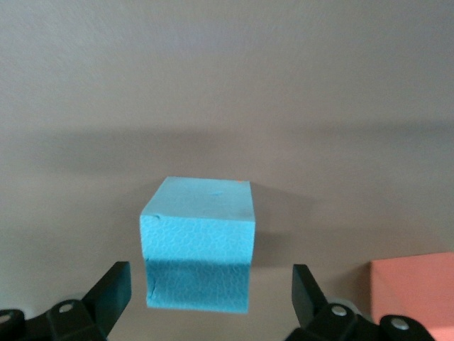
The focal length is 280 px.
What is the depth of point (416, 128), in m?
0.172
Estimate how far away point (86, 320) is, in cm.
9.3
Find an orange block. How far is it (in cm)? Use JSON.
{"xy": [416, 295], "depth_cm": 17.5}
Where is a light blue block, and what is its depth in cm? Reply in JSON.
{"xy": [199, 242], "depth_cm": 13.9}
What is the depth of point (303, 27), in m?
0.156
